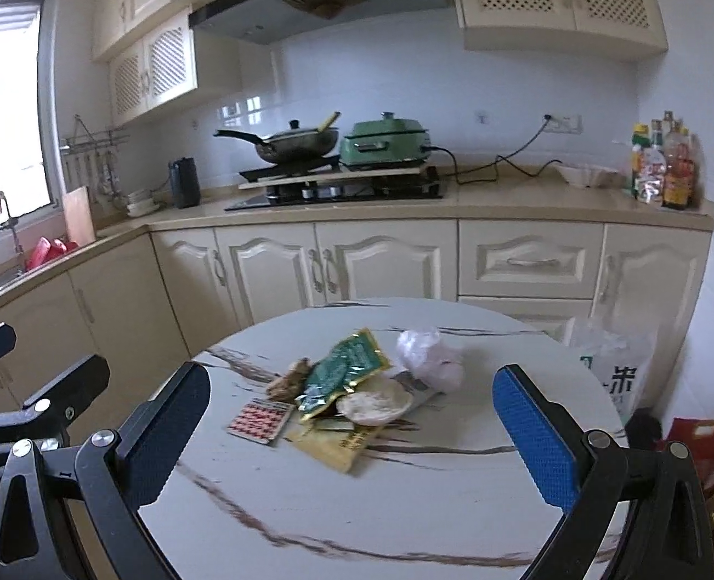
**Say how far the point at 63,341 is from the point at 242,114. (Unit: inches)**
52.2 in

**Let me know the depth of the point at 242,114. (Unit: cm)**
147.1 cm

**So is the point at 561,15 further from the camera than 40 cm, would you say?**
Yes

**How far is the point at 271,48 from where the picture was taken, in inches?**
50.1 in

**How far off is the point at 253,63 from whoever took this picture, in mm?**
1330 mm

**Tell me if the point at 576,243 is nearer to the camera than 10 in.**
No

